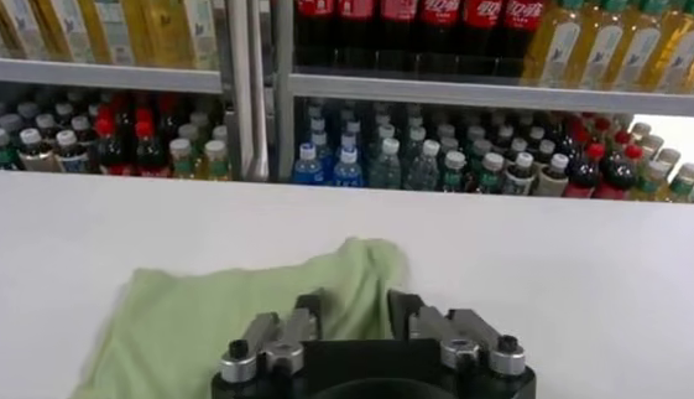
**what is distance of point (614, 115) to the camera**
90.5 cm

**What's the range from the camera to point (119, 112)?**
82.0 cm

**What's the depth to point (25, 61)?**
69.2 cm

